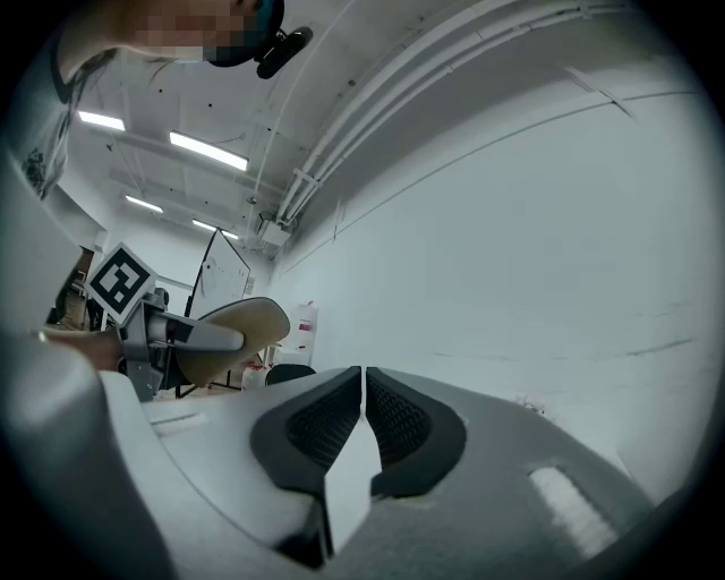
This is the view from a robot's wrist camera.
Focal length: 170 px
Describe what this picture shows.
A fisheye view looks past a gripper's black textured fingers into a white room with ceiling lights and pipes, with a person partly in view and a patterned marker on a device at the left.
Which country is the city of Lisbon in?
Portugal
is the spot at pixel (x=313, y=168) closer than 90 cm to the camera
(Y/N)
N.
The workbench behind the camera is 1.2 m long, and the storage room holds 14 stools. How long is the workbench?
1.2 m
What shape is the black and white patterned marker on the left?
Square, tilted on its corner
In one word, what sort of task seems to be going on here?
Grasping
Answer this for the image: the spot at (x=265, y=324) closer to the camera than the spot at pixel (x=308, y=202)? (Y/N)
Y.
